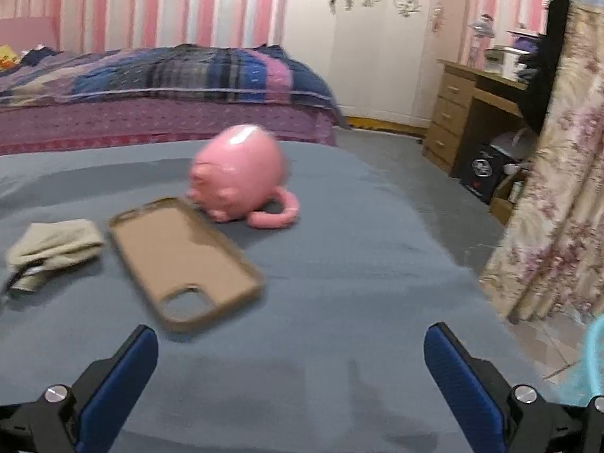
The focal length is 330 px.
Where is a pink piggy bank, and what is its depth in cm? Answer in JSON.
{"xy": [238, 176], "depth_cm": 26.5}
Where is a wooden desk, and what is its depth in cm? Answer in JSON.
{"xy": [468, 115], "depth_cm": 170.8}
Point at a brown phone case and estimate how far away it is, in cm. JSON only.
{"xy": [182, 261], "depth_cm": 23.7}
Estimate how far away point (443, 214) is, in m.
1.481
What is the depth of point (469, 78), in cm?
164.7
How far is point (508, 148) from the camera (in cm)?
159.4
